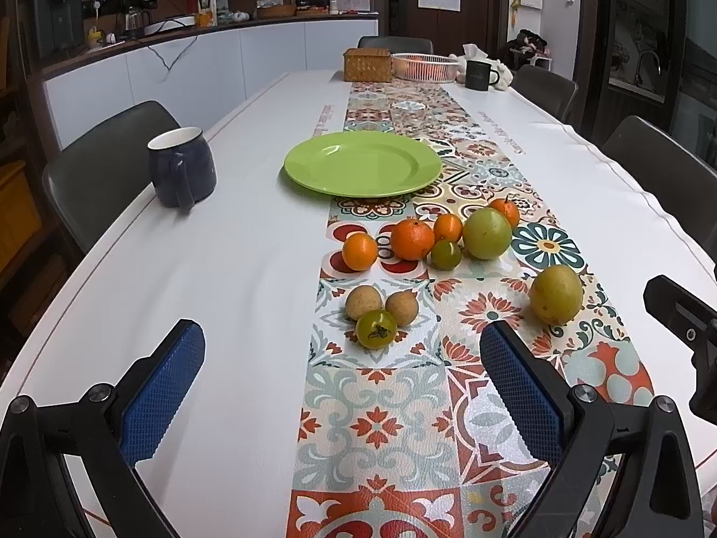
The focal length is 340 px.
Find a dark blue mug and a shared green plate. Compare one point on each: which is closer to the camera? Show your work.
Dark blue mug: at (181, 158), depth: about 36.3 cm
Shared green plate: at (350, 163), depth: about 48.0 cm
Comparison: 36.3 < 48.0
Closer: dark blue mug
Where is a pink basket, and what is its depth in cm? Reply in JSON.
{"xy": [414, 67], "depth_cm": 102.5}
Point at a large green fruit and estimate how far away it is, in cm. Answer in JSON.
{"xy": [486, 237], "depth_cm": 28.7}
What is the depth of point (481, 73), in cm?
94.3
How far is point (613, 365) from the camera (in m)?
0.192
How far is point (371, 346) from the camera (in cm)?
22.5
